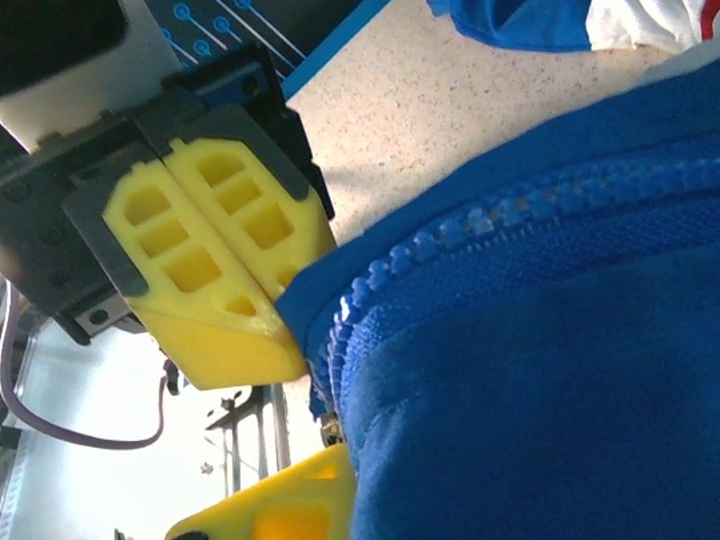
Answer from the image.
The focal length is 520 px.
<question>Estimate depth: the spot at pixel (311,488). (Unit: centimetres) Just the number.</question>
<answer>7.3</answer>
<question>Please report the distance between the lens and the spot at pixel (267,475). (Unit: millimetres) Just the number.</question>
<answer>363</answer>
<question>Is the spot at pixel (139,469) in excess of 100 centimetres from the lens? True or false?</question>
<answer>false</answer>
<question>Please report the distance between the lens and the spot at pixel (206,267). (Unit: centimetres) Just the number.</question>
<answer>12.0</answer>
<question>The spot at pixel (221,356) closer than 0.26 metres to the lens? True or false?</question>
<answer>true</answer>
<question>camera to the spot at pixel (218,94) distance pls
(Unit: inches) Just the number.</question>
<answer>6.5</answer>
